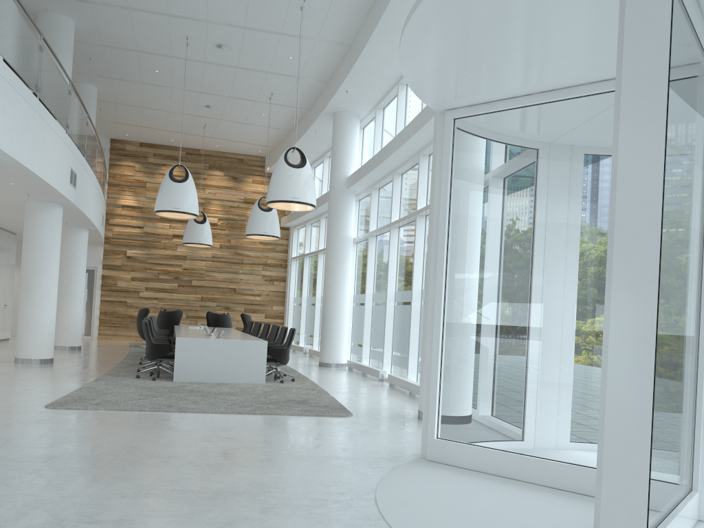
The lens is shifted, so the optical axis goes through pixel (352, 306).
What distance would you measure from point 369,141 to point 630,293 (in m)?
13.2

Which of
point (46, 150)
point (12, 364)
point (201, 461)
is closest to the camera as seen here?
point (201, 461)

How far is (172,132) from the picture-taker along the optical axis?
19.2 metres

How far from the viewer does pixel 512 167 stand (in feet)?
16.6

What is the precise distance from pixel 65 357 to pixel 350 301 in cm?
669

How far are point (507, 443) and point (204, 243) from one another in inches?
565

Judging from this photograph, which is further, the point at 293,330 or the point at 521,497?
the point at 293,330

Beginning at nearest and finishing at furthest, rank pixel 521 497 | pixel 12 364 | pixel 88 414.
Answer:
pixel 521 497
pixel 88 414
pixel 12 364

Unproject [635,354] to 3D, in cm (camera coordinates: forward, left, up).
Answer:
(242, -113, -19)

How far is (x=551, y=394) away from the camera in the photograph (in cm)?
478

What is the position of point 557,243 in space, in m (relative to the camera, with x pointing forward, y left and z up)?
(4.81, -1.62, 0.50)

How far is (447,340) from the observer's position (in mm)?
5371

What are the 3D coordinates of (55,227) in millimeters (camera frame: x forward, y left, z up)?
(11702, 5694, 1517)

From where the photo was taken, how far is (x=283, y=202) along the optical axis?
10234 mm

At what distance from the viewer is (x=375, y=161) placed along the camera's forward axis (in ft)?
40.9

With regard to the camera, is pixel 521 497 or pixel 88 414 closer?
pixel 521 497

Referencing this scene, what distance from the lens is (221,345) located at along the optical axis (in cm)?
1013

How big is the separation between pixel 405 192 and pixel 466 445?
7.85m

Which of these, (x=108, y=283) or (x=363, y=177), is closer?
(x=363, y=177)

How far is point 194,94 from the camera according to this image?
15.6 meters

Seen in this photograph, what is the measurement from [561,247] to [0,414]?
5793mm

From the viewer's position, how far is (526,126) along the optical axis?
5.01 metres

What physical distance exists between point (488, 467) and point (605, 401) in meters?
2.63
